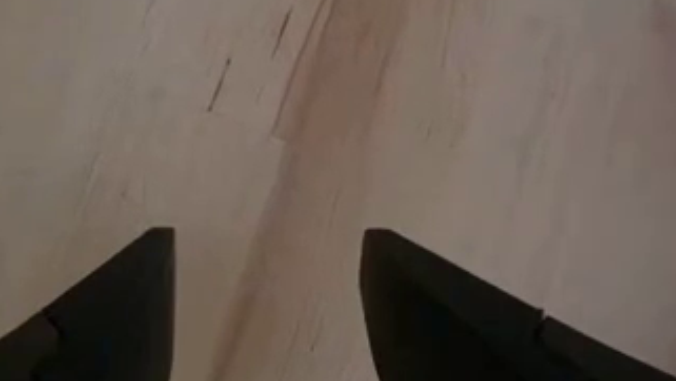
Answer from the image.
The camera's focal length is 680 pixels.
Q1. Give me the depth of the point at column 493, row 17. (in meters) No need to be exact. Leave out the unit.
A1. 0.19

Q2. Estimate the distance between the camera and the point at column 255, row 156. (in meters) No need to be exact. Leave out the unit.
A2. 0.16

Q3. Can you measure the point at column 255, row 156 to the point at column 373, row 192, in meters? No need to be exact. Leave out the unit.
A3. 0.03

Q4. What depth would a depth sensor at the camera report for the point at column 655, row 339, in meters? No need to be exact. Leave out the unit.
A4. 0.21

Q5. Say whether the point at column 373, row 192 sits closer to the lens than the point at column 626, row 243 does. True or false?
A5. true

